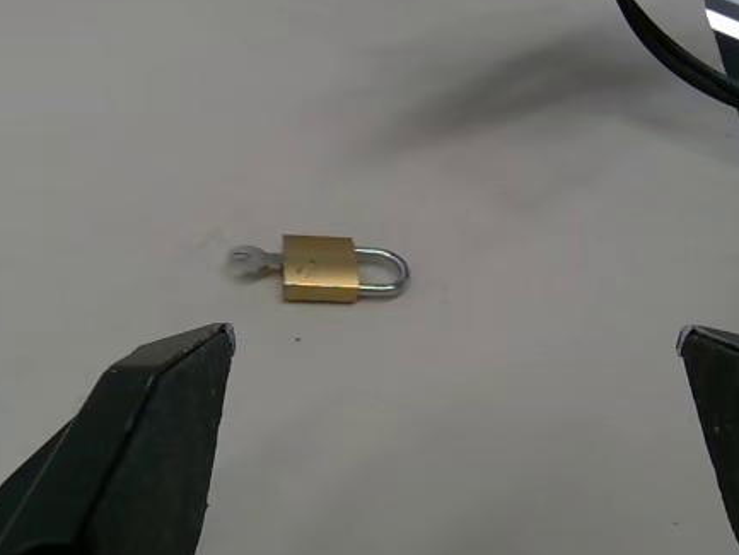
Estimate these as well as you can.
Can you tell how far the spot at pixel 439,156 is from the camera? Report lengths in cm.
29.5 centimetres
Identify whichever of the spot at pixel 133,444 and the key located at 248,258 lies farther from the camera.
the key located at 248,258
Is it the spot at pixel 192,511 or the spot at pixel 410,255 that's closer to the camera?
the spot at pixel 192,511
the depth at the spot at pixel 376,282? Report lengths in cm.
24.2 centimetres
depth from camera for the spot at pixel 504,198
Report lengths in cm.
28.2 centimetres
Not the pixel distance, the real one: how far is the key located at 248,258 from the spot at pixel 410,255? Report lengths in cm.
5.9 centimetres
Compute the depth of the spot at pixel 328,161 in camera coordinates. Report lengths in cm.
28.1 centimetres
